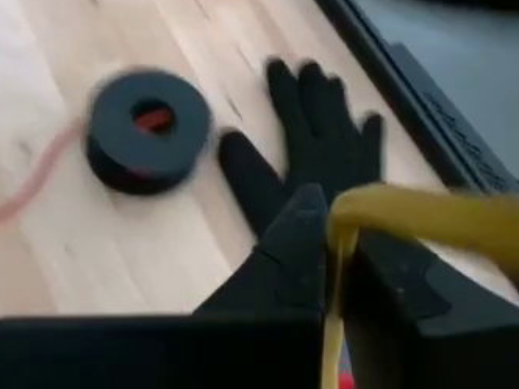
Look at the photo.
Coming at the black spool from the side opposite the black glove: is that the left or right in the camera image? Left.
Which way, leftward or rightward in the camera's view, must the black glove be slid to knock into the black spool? Leftward.
